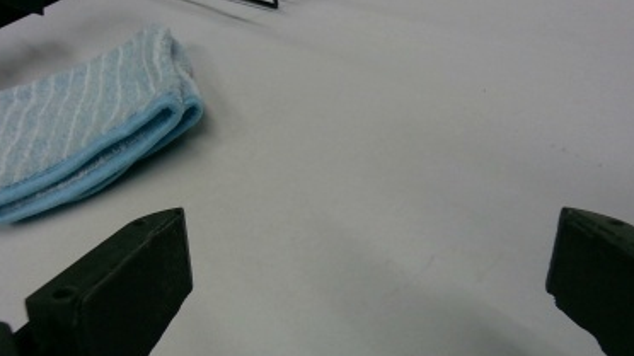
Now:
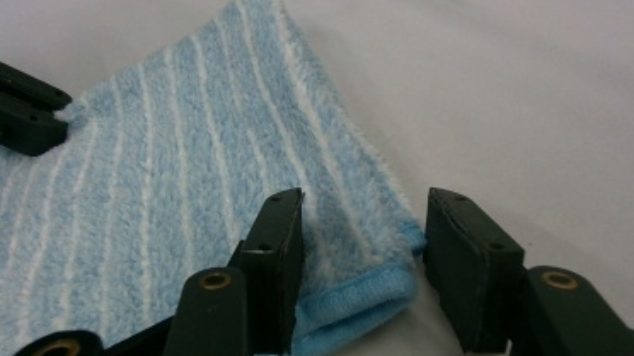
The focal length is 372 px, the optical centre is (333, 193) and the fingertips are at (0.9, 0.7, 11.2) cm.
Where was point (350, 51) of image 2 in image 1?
[208, 55]
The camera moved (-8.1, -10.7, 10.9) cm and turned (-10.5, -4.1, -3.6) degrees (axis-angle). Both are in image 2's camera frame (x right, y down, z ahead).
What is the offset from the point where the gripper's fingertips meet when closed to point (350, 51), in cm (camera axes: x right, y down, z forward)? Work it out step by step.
Same point in image 1: (208, 55)
Lens distortion: small
With the camera's turn undone = (208, 55) rotated by (10.5, 4.1, 3.6) degrees = (239, -33)
Shift in x = 239 - 350 = -111 px
Pixels from centre = 239 - 333 = -94 px
Depth = (focal length * move right - pixels from centre * move ahead) / shift = (372 * (-8.1) - (-94) * 10.9) / (-111) = (-3013.2 - (-1024.6)) / (-111) = -1988.6 / (-111) = 17.9 cm
Right of the camera = (x - centre x) * depth / focal length = (350 - 333) * 17.9 / 372 = 0.8 cm
Down from the camera = (y - centre y) * depth / focal length = (51 - 193) * 17.9 / 372 = -6.8 cm
Offset = (right, down, depth) - fingertips = (0.8, -6.8, 17.9) - (0.9, 0.7, 11.2) = (-0.1, -7.5, 6.7) cm
Between the fingers? no
